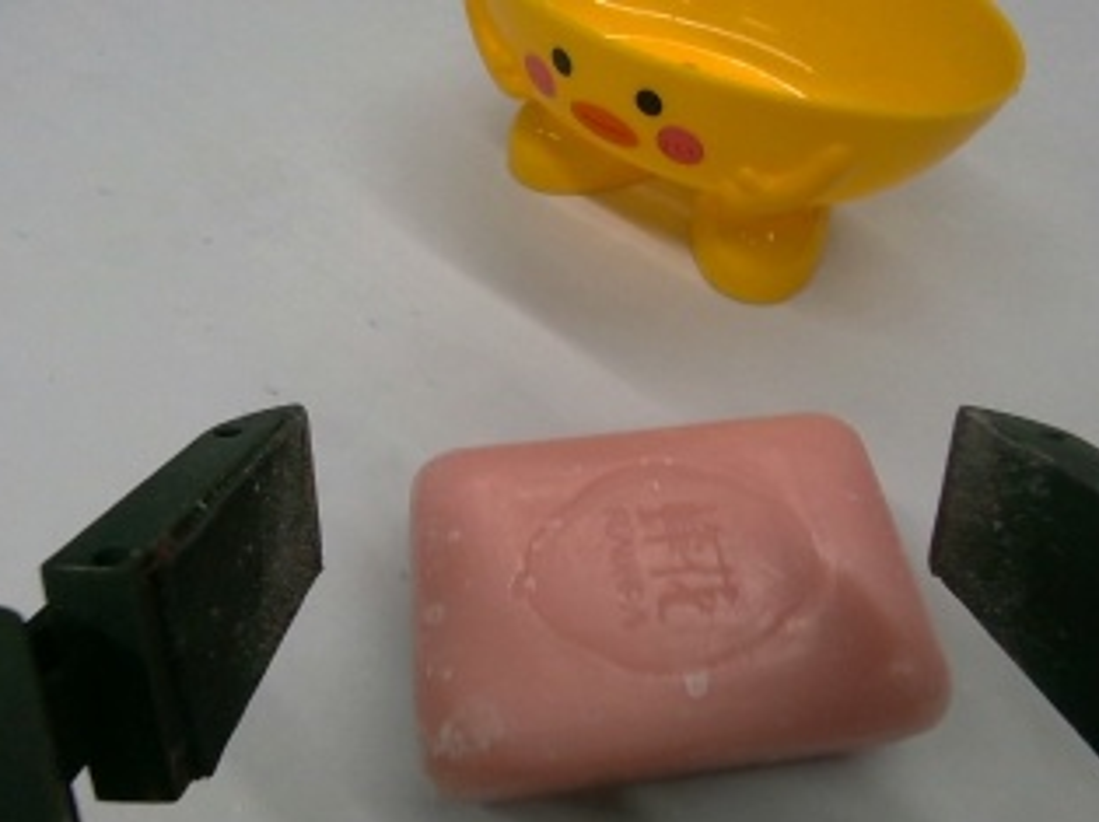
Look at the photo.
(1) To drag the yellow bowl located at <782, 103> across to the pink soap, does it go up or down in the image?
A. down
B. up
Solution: A
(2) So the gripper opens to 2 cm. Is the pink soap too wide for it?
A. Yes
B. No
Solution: A
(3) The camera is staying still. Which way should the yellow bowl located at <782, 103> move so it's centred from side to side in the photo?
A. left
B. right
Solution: A
